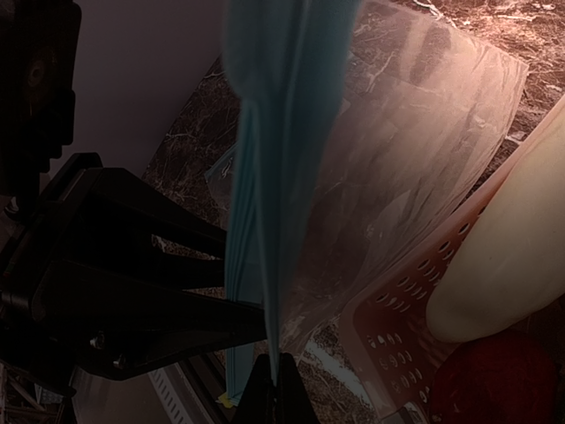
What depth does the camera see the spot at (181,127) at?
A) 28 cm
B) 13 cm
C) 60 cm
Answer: C
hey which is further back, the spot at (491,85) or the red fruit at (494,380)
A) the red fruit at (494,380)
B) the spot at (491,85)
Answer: B
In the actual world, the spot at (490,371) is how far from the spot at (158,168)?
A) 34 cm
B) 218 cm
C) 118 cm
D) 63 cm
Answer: D
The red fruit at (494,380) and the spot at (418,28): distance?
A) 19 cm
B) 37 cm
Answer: B
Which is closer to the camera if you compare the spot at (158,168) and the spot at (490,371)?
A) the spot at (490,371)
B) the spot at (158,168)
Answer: A
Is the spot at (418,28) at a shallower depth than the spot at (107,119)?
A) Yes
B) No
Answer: A
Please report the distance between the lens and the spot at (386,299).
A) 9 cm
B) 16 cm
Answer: B
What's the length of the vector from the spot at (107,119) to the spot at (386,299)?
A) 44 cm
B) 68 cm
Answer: B
